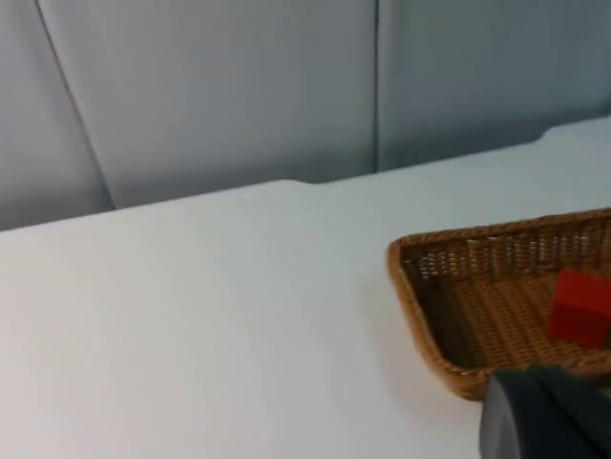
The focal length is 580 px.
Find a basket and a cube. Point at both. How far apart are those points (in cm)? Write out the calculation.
Basket: pixel (410, 296), depth ≈ 56.3 cm
Cube: pixel (581, 307), depth ≈ 54.5 cm
Difference in the image plane ≈ 15.4 cm
Depth difference = 56.3 − 54.5 = 1.8 cm
Straight-line distance = √(difference in the image plane² + depth difference²) = √(15.4² + 1.8²) = 15.5 cm
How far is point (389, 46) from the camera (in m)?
0.79
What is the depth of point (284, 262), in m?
0.70
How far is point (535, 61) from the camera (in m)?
0.85
